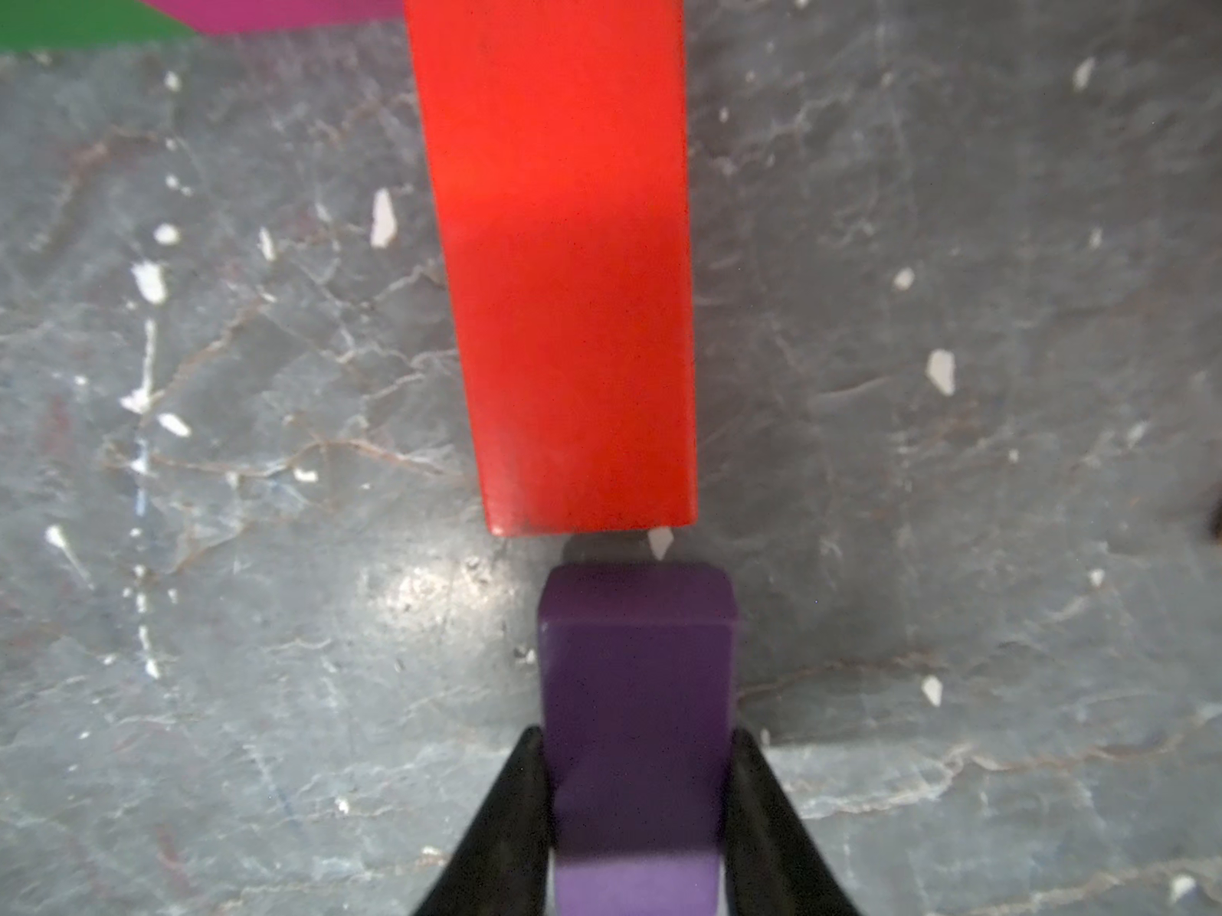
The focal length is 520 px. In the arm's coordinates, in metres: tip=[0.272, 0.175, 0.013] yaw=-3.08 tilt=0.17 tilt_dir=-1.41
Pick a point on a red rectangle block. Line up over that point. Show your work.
Red rectangle block: at (607, 432)
Where the gripper would land: (652, 751)
Gap right in the image: about -0.005 m
Gap up in the image: about 0.059 m
Image right, in the arm's axes = (cos(yaw), sin(yaw)) = (cos(-3.08), sin(-3.08)) = (-0.998, -0.062)
Image up, in the arm's axes = (-sin(yaw), cos(yaw)) = (0.062, -0.998)
Move = gap right * image right + gap up * image up = -0.005 * (-0.998, -0.062) + 0.059 * (0.062, -0.998) = (0.009, -0.059) m
Target = tip + move = (0.272, 0.175) + (0.009, -0.059) = (0.281, 0.116) m
Length of the move = sqrt(0.009^2 + (-0.059)^2) = 0.060 m
Lined up already (within 0.02 m)? 0.060 >= 0.02, so no
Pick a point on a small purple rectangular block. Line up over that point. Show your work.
Small purple rectangular block: at (638, 626)
Where the gripper would land: (652, 751)
Gap right in the image: about -0.002 m
Gap up in the image: about 0.032 m
Image right, in the arm's axes = (cos(yaw), sin(yaw)) = (cos(-3.08), sin(-3.08)) = (-0.998, -0.062)
Image up, in the arm's axes = (-sin(yaw), cos(yaw)) = (0.062, -0.998)
Move = gap right * image right + gap up * image up = -0.002 * (-0.998, -0.062) + 0.032 * (0.062, -0.998) = (0.004, -0.032) m
Target = tip + move = (0.272, 0.175) + (0.004, -0.032) = (0.276, 0.143) m
Length of the move = sqrt(0.004^2 + (-0.032)^2) = 0.032 m
Lined up already (within 0.02 m)? 0.032 >= 0.02, so no
